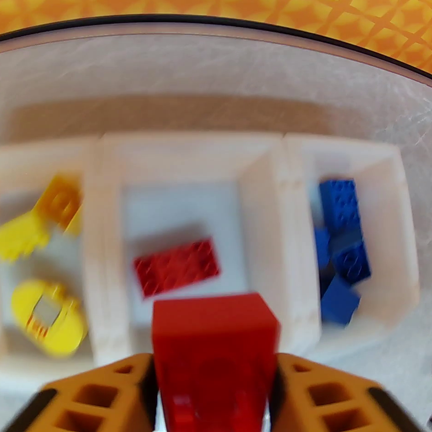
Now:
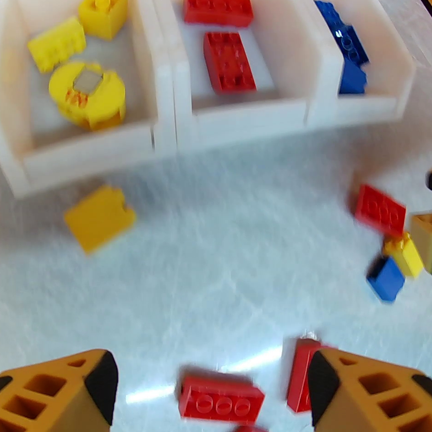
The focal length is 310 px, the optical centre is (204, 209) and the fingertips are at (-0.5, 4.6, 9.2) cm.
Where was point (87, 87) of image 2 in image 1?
[46, 319]
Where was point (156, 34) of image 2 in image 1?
[99, 322]
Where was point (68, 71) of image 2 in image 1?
[29, 292]
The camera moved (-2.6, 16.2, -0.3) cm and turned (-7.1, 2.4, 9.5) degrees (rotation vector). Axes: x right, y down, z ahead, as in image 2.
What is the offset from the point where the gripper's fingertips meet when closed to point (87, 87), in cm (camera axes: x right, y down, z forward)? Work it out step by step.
Same point in image 1: (46, 319)
Lens distortion: too large to triangulate
Depth by eye ~ 19.8 cm
Right of the camera ~ -8.5 cm
Down from the camera ~ -8.8 cm
From the fingertips = (right, down, depth) - fingertips = (-8.5, -8.8, 19.8) - (-0.5, 4.6, 9.2) = (-8.0, -13.4, 10.6) cm
Between the fingers? no
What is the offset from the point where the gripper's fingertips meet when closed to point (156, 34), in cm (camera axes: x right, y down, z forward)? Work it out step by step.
Same point in image 1: (99, 322)
Lens distortion: too large to triangulate
Depth by eye ~ 16.6 cm
Right of the camera ~ -3.0 cm
Down from the camera ~ -10.9 cm
From the fingertips = (right, down, depth) - fingertips = (-3.0, -10.9, 16.6) - (-0.5, 4.6, 9.2) = (-2.5, -15.5, 7.4) cm
Between the fingers? no
